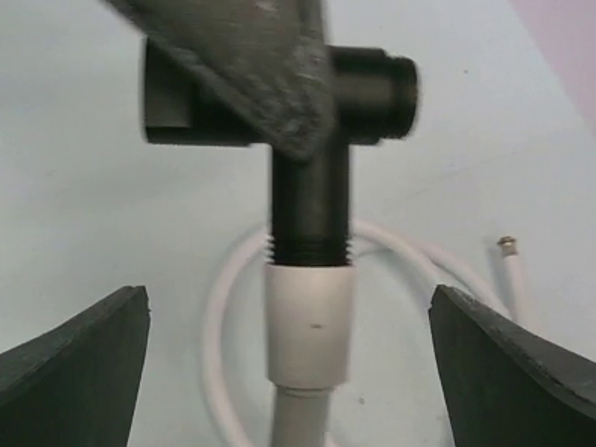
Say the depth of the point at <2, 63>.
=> That's 0.400 metres.
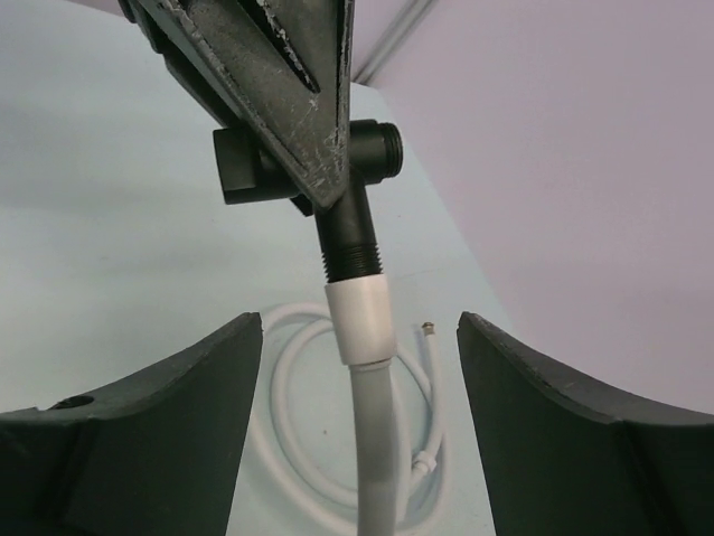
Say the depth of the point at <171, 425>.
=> That's 0.082 metres.
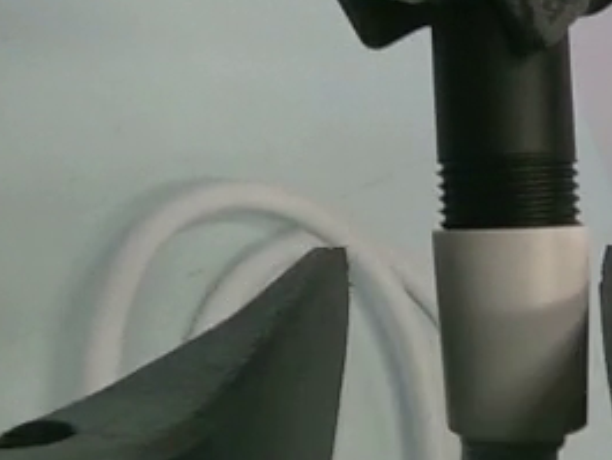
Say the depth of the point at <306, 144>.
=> That's 0.490 metres.
